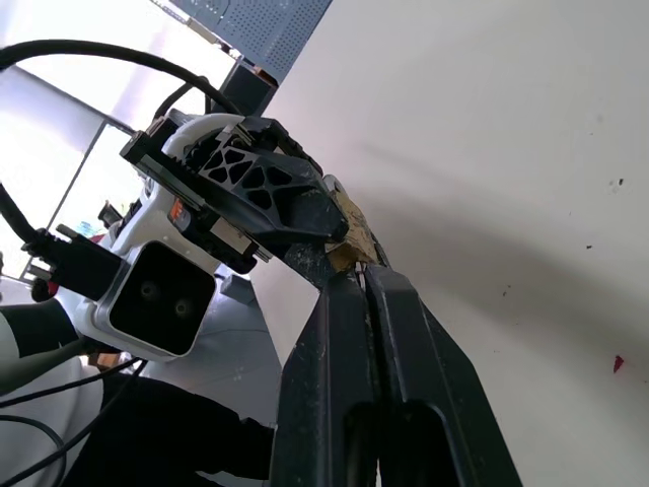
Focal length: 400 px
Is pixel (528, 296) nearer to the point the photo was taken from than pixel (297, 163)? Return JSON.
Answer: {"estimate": false}
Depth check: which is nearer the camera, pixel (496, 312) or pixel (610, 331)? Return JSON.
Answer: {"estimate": "pixel (610, 331)"}
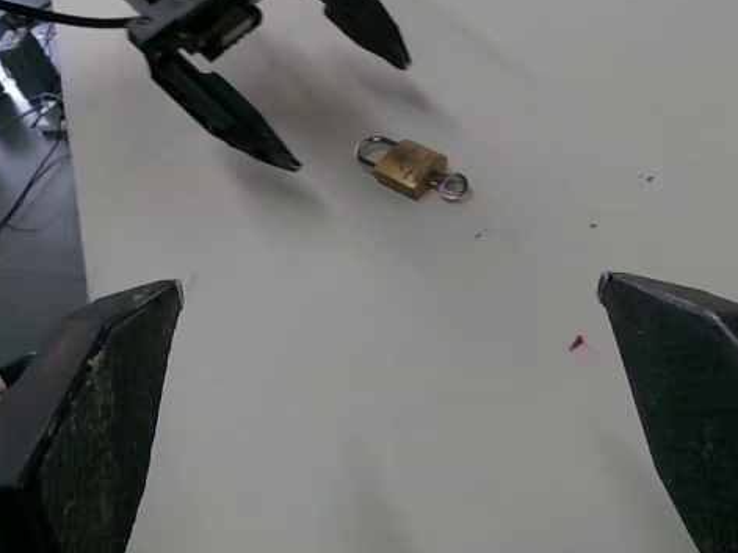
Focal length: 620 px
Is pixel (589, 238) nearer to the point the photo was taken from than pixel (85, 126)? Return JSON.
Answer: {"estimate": true}
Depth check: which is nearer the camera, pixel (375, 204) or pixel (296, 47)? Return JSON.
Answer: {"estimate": "pixel (375, 204)"}
